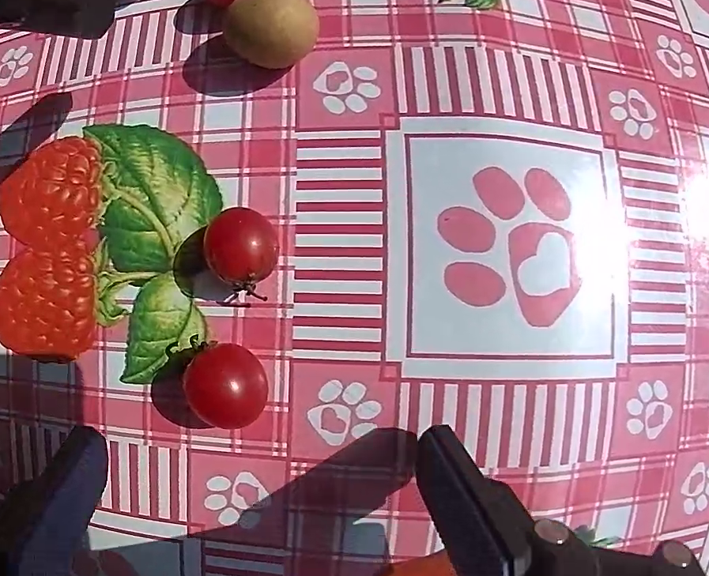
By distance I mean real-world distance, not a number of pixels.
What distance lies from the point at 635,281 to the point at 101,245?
168mm

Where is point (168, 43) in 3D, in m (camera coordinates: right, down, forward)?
(-0.060, -0.085, 0.142)

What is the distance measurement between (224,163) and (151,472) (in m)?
0.097

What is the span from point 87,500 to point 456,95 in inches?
5.84

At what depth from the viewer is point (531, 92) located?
139 millimetres

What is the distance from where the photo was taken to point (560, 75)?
140 millimetres

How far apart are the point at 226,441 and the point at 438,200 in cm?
9.2

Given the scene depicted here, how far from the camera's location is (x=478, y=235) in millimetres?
135

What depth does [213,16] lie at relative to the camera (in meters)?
0.143

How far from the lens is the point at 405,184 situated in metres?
0.137

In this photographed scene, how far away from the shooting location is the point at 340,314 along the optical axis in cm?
13.5

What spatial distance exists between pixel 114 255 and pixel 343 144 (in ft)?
0.254

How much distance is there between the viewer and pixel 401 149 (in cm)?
13.8

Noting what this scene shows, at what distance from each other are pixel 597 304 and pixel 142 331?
0.449ft

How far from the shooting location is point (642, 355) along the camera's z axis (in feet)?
0.438

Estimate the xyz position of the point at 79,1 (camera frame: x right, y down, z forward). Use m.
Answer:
(-0.061, -0.070, 0.087)

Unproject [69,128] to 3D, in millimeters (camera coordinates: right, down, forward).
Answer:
(-96, -57, 140)

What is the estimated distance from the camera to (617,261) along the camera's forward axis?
5.33 inches
